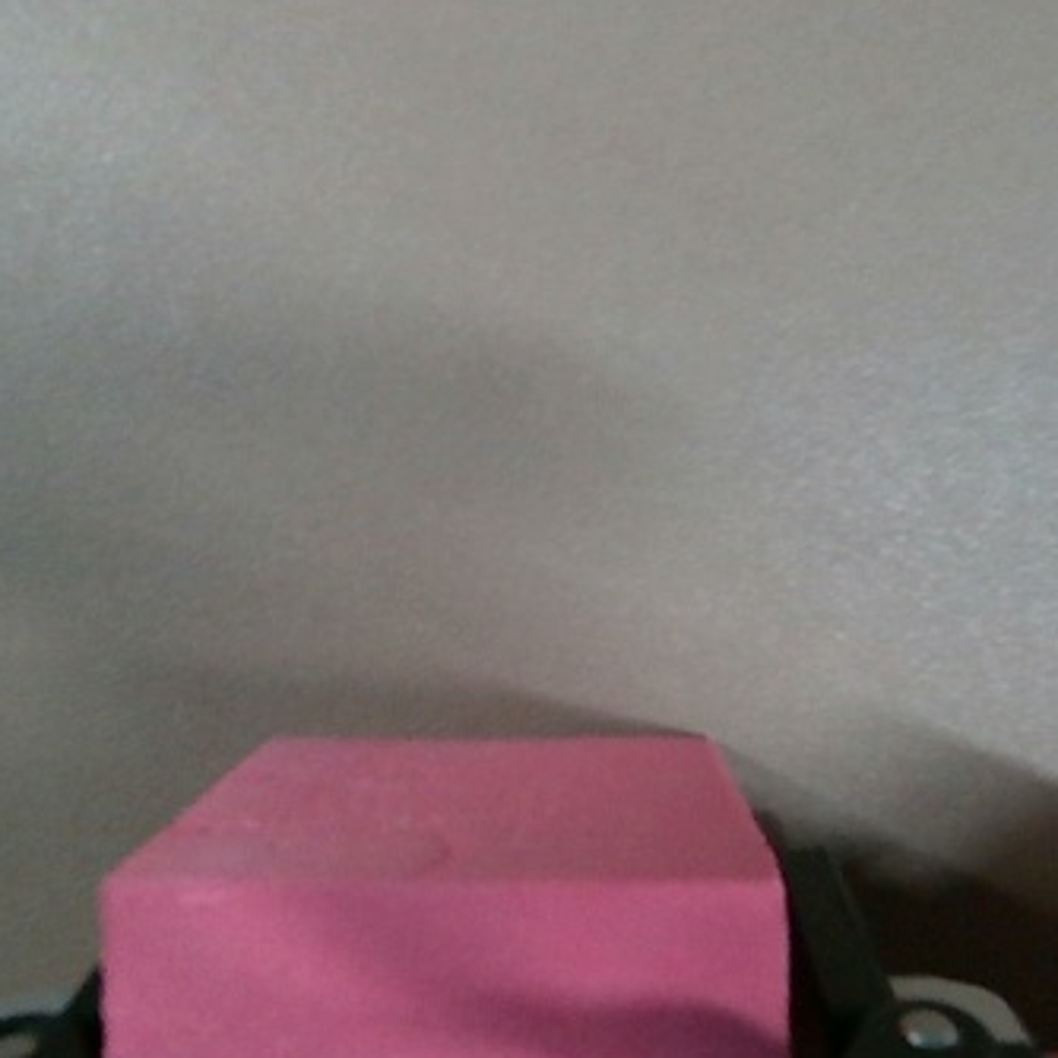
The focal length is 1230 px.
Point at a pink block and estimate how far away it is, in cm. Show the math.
Pixel: (410, 970)
Endpoints: (106, 969), (787, 969)
Apparent size = 787 - 106 = 681 px
Physical size ≈ 5.9 cm
Depth = focal length * physical size / apparent size = 1230 * 5.9 / 681 = 10.7 cm
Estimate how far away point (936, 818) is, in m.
0.162
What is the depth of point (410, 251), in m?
0.164
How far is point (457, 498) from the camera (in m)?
0.163
